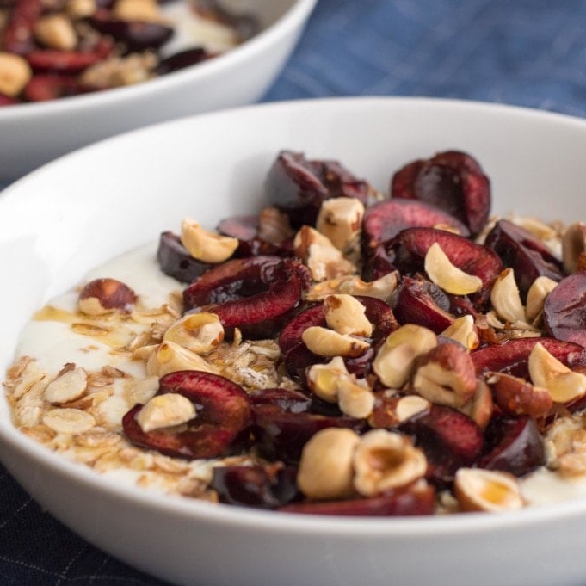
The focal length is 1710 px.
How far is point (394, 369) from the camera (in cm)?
31.4
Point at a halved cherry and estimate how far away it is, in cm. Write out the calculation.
Position in the image: (374, 504)
Edge pixels: (277, 509), (434, 499)
Span in the image = sqrt((434 - 277)^2 + (509 - 499)^2) = 157 px
Actual span ≈ 2.5 cm
Distance = focal length * actual span / span in the image = 1710 * 2.5 / 157 = 27.2 cm
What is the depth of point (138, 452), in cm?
31.0
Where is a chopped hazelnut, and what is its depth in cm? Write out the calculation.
Position in the image: (385, 462)
Edge pixels: (354, 469), (423, 454)
Span in the image = sqrt((423 - 354)^2 + (469 - 454)^2) = 71 px
Actual span ≈ 1.2 cm
Distance = focal length * actual span / span in the image = 1710 * 1.2 / 71 = 28.9 cm
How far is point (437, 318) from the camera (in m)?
0.334
